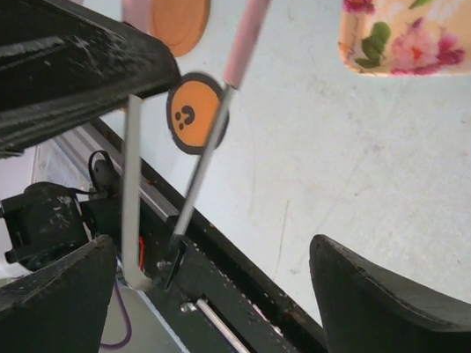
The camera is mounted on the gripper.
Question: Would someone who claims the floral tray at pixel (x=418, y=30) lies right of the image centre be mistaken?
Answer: No.

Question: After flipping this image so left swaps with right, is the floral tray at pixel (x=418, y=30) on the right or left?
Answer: Left.

